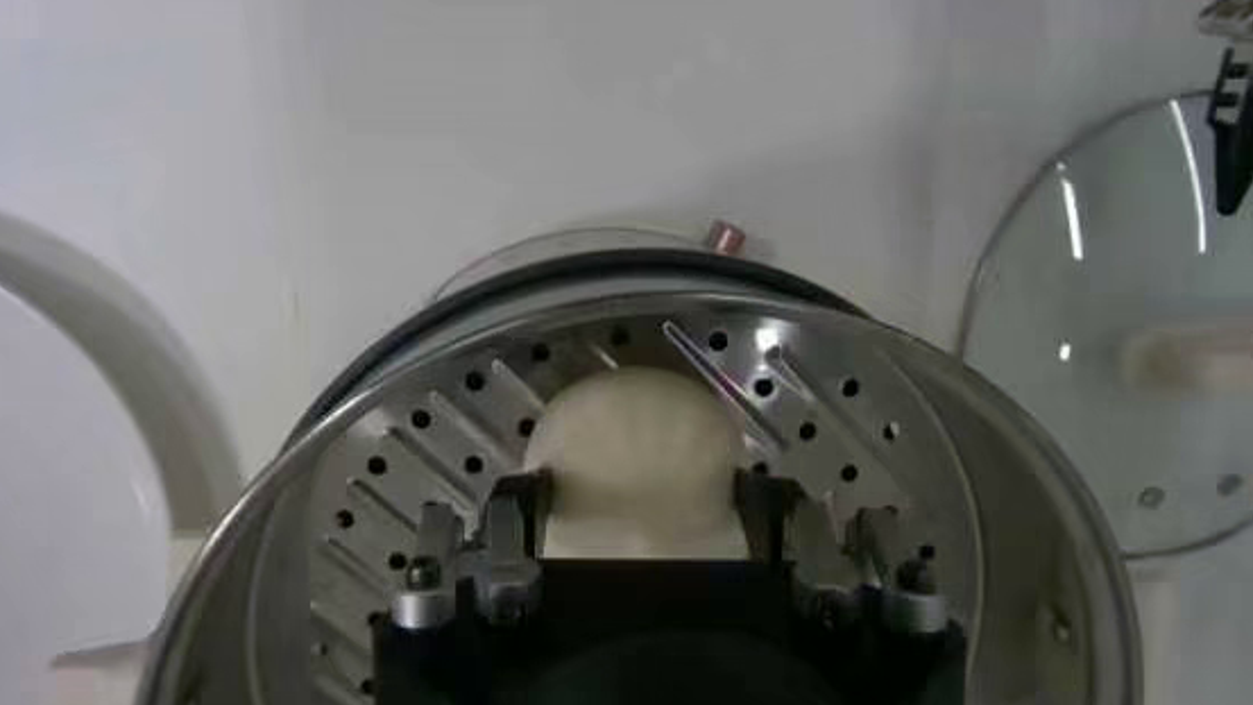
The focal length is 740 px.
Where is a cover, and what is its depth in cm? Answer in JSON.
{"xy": [1147, 325], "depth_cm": 43.5}
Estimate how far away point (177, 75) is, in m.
0.350
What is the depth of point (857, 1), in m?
0.381
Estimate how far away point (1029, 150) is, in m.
0.407
